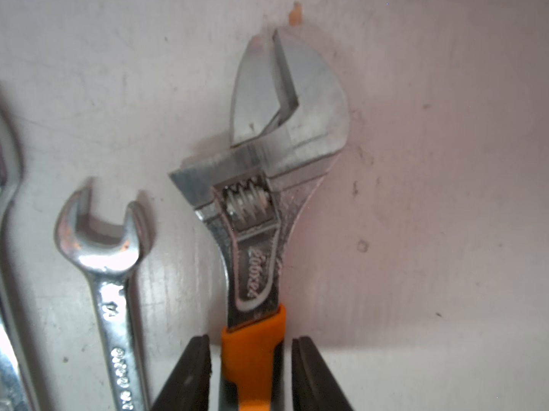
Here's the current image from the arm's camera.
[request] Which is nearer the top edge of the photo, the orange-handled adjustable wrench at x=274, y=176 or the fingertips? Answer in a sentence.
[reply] The orange-handled adjustable wrench at x=274, y=176 is closer to the top edge than the fingertips.
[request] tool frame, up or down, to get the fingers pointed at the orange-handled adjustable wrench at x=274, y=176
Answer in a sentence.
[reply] For pointing at the orange-handled adjustable wrench at x=274, y=176, the required vertical shift in the end effector's frame is up.
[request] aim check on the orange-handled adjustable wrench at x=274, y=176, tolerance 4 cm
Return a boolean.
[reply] false
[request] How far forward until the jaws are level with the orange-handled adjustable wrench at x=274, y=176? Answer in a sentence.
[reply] To be level with the orange-handled adjustable wrench at x=274, y=176, the gripper must still advance 1.3 cm.
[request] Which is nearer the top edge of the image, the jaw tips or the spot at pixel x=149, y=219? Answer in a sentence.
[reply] The spot at pixel x=149, y=219 is nearer the top of the image than the jaw tips.
